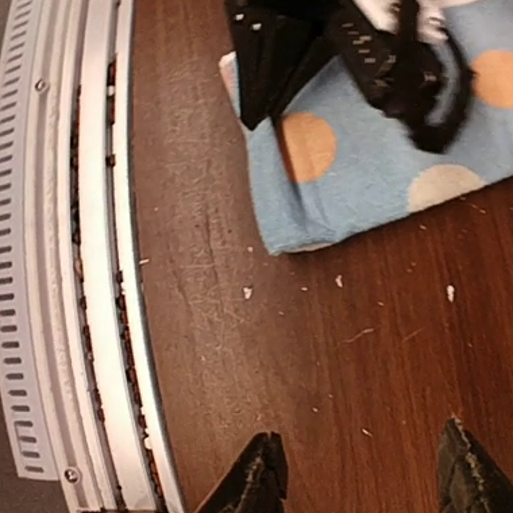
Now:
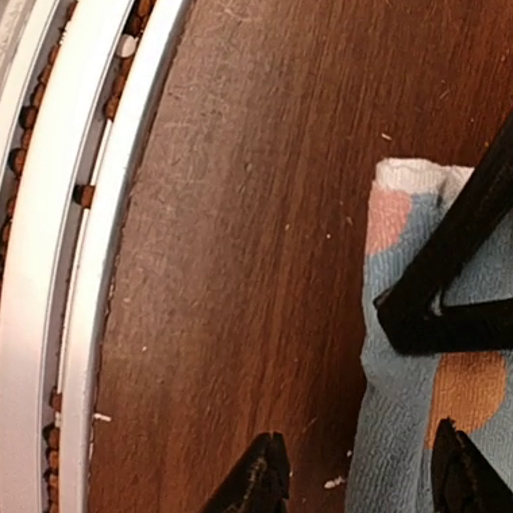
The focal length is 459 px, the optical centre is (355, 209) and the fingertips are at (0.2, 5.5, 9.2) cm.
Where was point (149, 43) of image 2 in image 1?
[119, 85]
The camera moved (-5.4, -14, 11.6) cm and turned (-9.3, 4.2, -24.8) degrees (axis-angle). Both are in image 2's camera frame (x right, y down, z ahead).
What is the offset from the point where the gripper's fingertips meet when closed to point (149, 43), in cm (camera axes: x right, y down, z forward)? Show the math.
In image 1: (119, 85)
Lens distortion: too large to triangulate
Depth: about 13.4 cm
Right of the camera: about -6.8 cm
Down from the camera: about -5.4 cm
From the fingertips = (right, down, depth) - fingertips = (-6.8, -5.4, 13.4) - (0.2, 5.5, 9.2) = (-7.0, -10.9, 4.2) cm
Is that point where the fingertips would close? no
